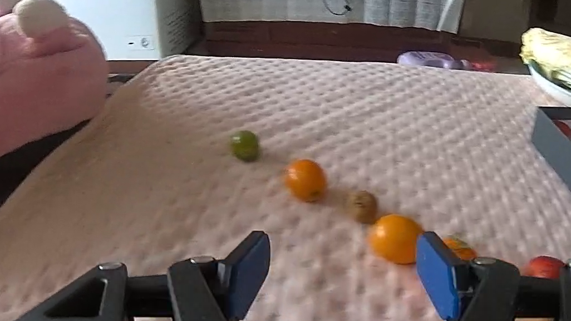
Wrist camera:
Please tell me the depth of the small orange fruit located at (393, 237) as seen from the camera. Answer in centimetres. 26.5
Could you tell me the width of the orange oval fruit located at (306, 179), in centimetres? 3.3
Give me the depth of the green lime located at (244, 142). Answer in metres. 0.365
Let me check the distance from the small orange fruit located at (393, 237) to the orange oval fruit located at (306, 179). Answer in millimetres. 89
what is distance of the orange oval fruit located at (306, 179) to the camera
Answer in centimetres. 32.1
